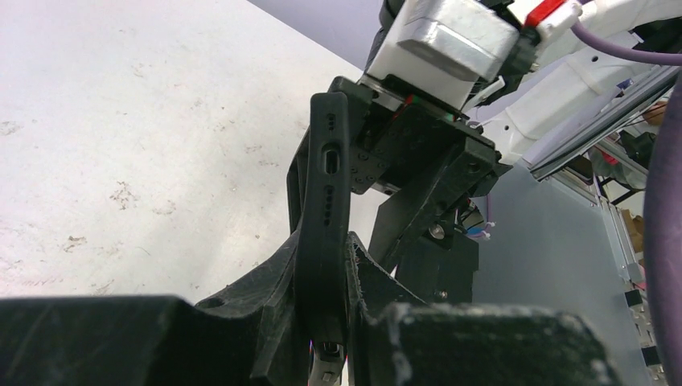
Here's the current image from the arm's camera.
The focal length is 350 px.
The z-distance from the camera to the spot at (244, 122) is 532 mm.
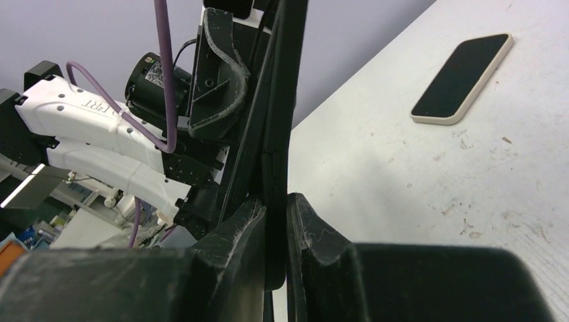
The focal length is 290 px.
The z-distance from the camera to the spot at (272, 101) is 126 mm.
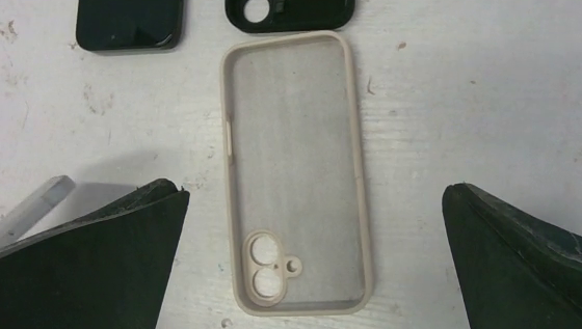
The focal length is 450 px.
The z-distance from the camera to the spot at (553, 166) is 218 mm.
